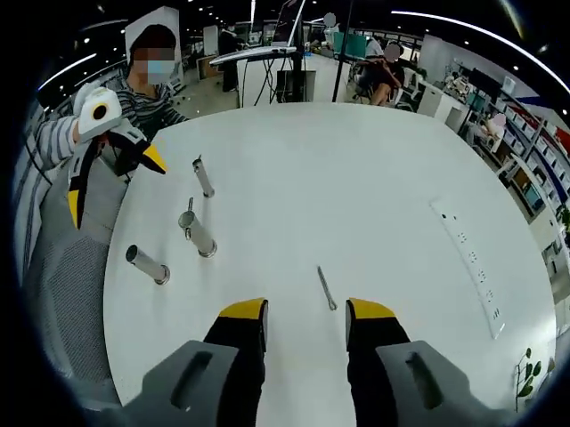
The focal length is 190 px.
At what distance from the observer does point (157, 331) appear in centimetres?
14.1

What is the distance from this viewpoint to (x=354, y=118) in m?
0.46

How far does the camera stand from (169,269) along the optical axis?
0.19 m

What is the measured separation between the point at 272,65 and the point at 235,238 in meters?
1.87

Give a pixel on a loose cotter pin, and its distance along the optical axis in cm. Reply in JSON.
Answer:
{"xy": [325, 287], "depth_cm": 19.1}

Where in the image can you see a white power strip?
(472, 268)

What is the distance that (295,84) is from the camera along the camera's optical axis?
653mm

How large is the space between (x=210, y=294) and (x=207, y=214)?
4.36 inches

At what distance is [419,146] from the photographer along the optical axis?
0.41 m

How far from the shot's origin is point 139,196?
0.26 metres

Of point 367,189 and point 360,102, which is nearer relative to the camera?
point 367,189

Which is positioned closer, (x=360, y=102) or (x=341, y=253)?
(x=341, y=253)

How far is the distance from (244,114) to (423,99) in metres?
3.23

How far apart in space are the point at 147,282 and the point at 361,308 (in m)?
0.24

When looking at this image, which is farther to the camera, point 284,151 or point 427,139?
point 427,139

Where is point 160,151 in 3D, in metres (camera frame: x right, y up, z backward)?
(-0.321, 0.157, -0.339)

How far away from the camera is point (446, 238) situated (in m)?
0.24

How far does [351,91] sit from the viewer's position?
5.984 feet

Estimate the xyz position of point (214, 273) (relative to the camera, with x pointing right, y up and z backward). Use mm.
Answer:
(-94, -63, -193)
